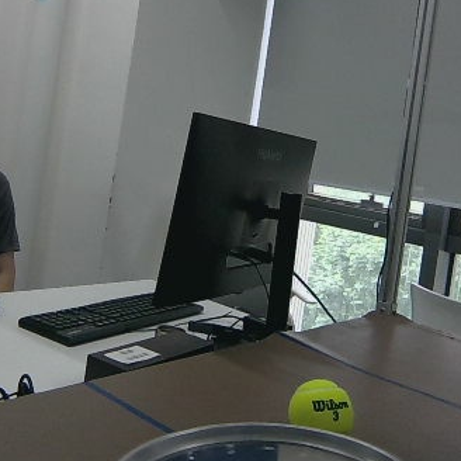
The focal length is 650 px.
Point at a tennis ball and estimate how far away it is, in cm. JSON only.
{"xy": [321, 405], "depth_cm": 67.6}
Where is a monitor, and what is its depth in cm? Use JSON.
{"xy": [245, 173], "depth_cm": 117.2}
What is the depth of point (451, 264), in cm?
264.0
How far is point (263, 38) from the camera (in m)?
2.95
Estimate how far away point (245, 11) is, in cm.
282.0
